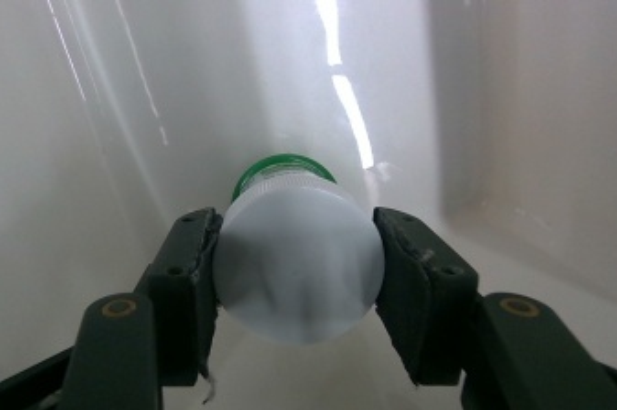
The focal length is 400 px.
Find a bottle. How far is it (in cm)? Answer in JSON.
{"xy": [297, 266], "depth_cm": 8.9}
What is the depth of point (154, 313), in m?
0.07
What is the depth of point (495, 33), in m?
0.15
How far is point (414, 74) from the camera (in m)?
0.15
